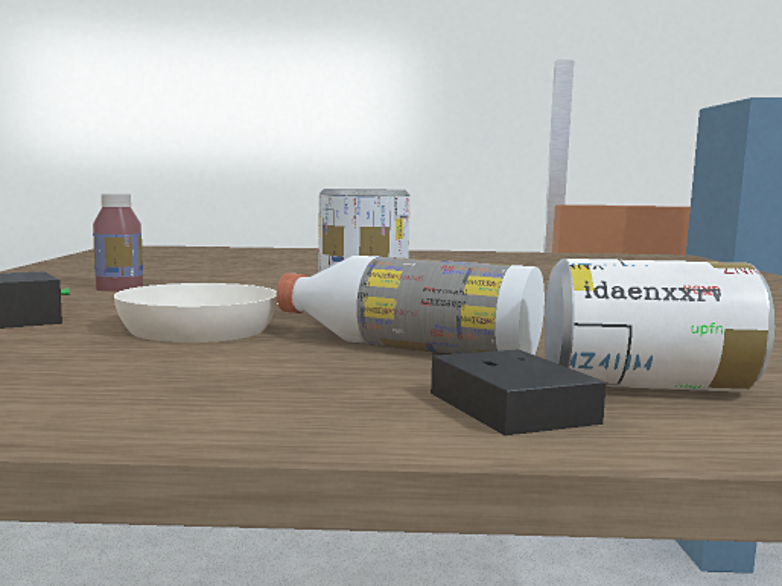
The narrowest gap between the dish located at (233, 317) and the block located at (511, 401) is 18 centimetres.
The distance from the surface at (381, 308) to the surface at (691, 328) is 20 centimetres.
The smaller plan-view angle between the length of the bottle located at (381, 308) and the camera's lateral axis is 25°.
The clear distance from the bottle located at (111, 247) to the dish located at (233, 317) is 17 centimetres.
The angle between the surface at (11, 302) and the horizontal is 90°.
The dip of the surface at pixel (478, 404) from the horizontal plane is 90°.
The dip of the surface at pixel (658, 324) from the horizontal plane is 80°.
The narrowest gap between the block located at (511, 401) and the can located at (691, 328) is 1 centimetre.
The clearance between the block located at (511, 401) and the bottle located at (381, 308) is 3 centimetres.
